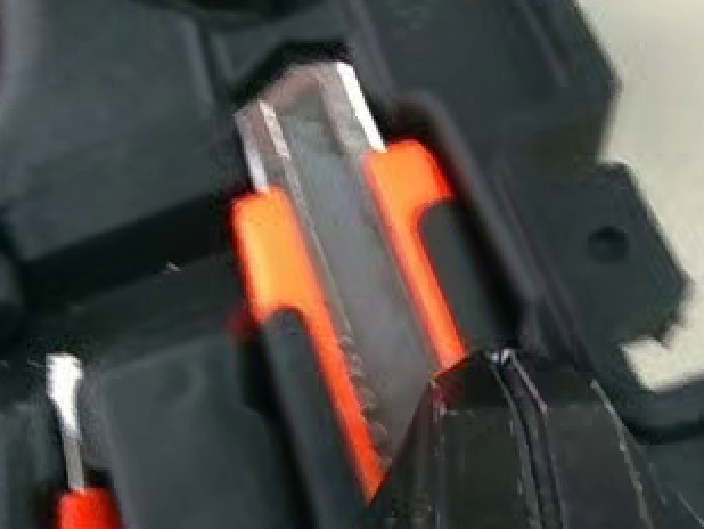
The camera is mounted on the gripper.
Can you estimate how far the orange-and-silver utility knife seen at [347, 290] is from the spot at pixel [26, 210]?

4.8 cm

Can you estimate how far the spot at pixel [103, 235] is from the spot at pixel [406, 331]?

4.7 cm

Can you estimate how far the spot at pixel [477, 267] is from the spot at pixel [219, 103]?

4.6 cm

